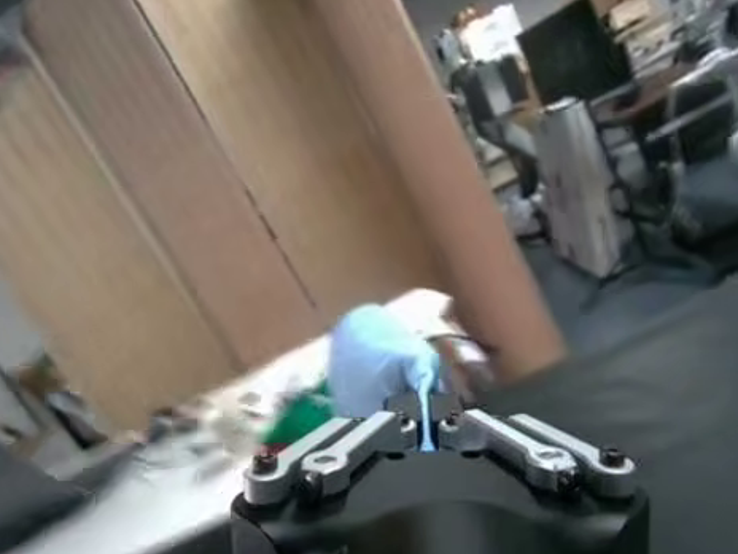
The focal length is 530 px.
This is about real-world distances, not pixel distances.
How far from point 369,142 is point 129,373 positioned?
1210 mm

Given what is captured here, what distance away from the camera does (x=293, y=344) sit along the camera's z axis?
192.0 centimetres

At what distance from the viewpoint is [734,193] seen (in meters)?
2.686

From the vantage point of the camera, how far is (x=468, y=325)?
6.702ft

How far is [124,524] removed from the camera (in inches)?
34.18

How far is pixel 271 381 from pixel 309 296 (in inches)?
27.09

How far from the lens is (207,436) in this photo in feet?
3.368

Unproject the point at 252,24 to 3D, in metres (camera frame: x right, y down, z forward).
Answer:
(-0.358, -0.776, 1.629)

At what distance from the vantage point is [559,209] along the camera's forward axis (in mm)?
2895

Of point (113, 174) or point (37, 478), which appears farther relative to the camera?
point (113, 174)

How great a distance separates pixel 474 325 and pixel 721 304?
59.61 inches

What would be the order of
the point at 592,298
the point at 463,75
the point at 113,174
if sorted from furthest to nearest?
the point at 463,75, the point at 592,298, the point at 113,174

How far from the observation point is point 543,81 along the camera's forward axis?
2092 mm

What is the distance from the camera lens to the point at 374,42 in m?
1.464

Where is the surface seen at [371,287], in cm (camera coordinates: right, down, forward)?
(1.1, 3.6, 185.3)

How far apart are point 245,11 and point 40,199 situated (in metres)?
0.931

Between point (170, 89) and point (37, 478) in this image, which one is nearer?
point (37, 478)

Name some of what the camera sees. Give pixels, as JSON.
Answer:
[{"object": "blue cloth", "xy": [379, 358]}]
